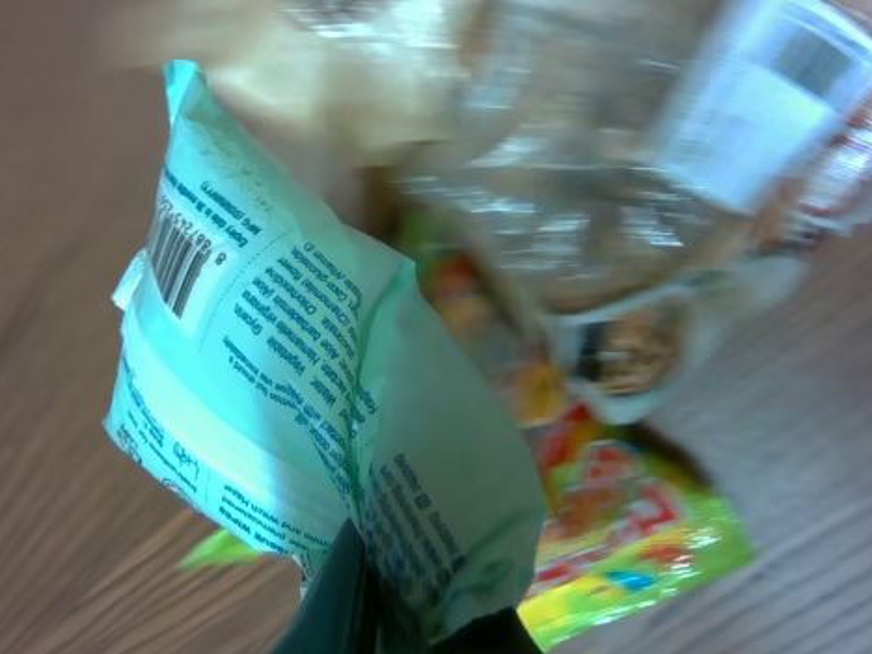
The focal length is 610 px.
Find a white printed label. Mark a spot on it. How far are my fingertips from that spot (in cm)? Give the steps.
Where the fingertips would meet: at (404, 554), depth ≈ 9.5 cm
White printed label: at (790, 68), depth ≈ 18.2 cm
Ahead = object depth - fingertip depth = 18.2 - 9.5 = 8.7 cm
Right of the fingertips ≈ 11.7 cm
Down from the fingertips ≈ -11.5 cm
Total distance = √(ahead² + right² + down²) = √(8.7² + 11.7² + (-11.5)²) = 18.6 cm
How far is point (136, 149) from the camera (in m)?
0.238
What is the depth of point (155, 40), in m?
0.224
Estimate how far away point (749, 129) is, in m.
0.190
